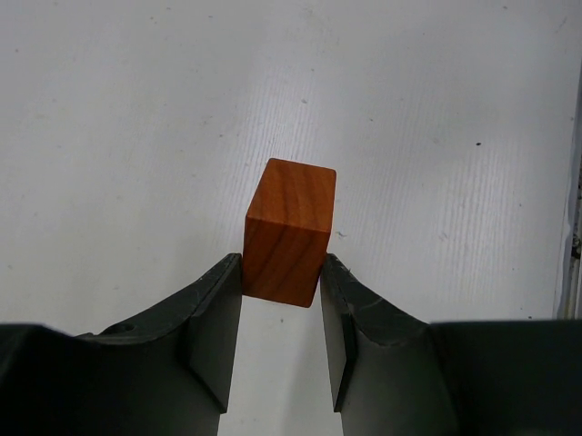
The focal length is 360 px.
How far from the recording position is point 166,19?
34.7 cm

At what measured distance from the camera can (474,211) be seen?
304mm

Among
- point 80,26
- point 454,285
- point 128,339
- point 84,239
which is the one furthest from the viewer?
point 80,26

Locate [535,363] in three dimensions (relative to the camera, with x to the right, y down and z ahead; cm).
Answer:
(2.2, 1.3, 3.1)

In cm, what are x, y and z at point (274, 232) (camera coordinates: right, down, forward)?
(-0.7, 0.3, 12.5)

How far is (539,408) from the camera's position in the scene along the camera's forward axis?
29 mm

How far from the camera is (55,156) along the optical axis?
329 millimetres

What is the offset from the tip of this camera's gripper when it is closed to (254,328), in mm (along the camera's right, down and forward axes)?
(-27, 72, 148)

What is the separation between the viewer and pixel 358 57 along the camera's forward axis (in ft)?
1.085

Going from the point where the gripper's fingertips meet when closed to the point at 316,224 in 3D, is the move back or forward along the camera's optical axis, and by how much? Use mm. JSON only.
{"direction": "back", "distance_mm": 26}

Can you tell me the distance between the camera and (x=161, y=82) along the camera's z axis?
33.6 cm

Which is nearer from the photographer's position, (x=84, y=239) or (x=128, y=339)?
(x=128, y=339)

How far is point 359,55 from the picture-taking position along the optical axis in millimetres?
331

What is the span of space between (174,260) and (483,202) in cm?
27.2

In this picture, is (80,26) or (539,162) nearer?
(539,162)

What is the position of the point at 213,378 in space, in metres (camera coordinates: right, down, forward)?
(-0.021, 0.042, 0.095)

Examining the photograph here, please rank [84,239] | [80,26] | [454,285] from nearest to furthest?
[454,285], [84,239], [80,26]

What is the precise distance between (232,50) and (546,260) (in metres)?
0.337

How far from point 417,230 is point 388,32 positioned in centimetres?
18.9

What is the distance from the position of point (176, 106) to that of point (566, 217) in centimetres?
35.8

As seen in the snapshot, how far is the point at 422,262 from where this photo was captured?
0.982 ft

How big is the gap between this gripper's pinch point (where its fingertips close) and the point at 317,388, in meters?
0.184

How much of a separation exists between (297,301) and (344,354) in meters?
0.070

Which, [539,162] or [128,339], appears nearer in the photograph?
[128,339]

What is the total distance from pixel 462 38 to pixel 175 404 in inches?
14.90

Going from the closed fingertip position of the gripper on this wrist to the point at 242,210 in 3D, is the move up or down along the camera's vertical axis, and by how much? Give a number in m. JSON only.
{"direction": "up", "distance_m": 0.027}

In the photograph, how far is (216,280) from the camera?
0.361 ft
